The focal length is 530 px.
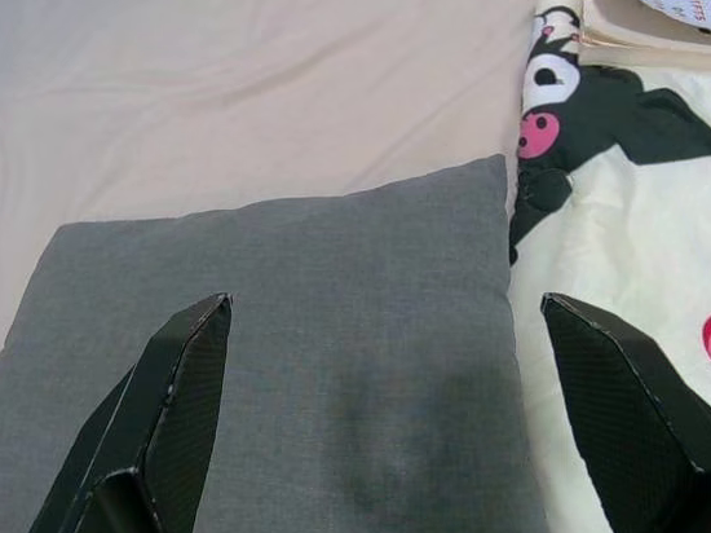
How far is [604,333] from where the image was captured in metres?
0.091

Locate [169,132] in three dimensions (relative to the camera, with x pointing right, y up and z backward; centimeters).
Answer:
(-19.9, 14.3, -55.6)

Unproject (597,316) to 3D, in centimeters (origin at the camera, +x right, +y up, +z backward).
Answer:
(4.4, -0.9, -9.8)

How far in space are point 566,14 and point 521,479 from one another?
1.364ft

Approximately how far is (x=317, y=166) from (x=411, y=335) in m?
0.235

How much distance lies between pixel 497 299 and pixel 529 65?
255 millimetres

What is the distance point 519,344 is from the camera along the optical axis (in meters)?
0.348

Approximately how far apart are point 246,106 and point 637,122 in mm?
368

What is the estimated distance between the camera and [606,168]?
409 mm

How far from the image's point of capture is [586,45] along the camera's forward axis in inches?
18.40

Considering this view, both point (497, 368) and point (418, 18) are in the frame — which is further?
point (418, 18)

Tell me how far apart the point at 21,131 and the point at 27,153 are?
0.041m

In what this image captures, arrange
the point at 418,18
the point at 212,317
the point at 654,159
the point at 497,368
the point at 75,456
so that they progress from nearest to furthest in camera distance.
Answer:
the point at 75,456, the point at 212,317, the point at 497,368, the point at 654,159, the point at 418,18

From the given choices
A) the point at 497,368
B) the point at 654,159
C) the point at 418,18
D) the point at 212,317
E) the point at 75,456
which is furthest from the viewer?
the point at 418,18

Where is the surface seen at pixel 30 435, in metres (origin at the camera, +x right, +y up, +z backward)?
(-0.208, -0.108, -0.338)

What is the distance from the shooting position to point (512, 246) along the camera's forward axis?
0.393 metres

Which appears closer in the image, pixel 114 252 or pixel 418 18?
pixel 114 252

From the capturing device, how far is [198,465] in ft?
0.278

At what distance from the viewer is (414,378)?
307mm

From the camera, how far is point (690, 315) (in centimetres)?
35.2

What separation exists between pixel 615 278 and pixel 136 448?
1.204 ft

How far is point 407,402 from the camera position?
0.991ft
